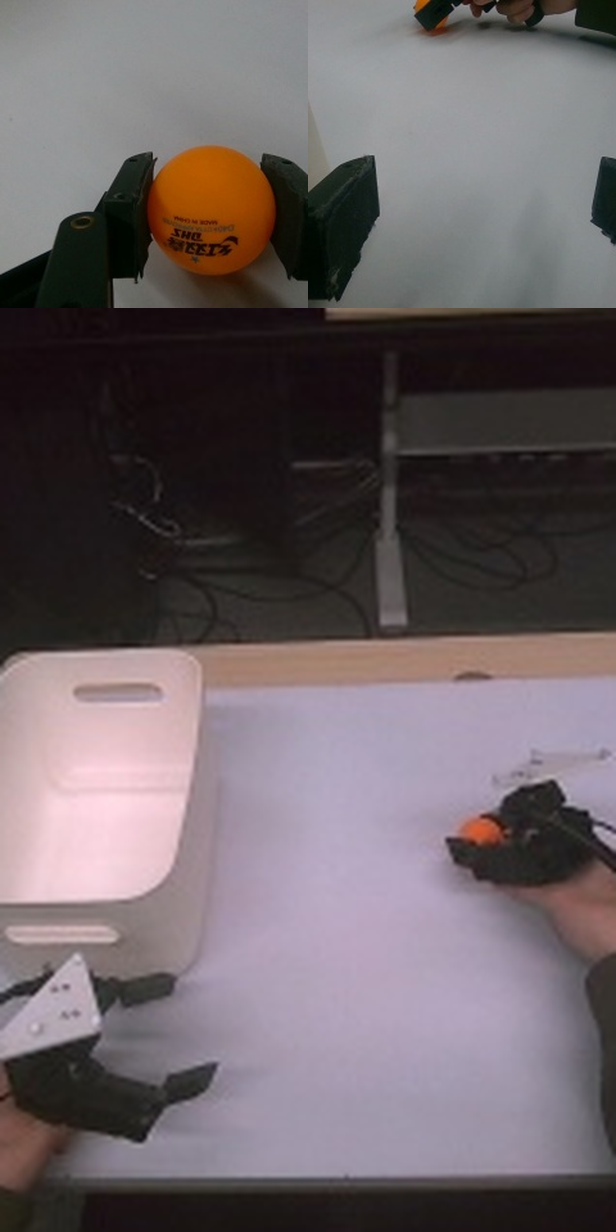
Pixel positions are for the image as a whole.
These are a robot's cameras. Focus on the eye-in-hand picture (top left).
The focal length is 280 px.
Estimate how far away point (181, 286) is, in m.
0.10
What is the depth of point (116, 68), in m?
0.16
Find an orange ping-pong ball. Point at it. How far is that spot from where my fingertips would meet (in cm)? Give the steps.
Where the fingertips would meet: at (201, 170), depth ≈ 11.2 cm
Orange ping-pong ball: at (211, 209), depth ≈ 6.2 cm
Forward = object depth − fingertip depth = 6.2 − 11.2 = -5.0 cm
Right of the fingertips ≈ -0.2 cm
Down from the fingertips ≈ 0.6 cm
Total distance = √(forward² + right² + down²) = √((-5.0)² + (-0.2)² + 0.6²) = 5.0 cm
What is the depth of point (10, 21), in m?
0.20
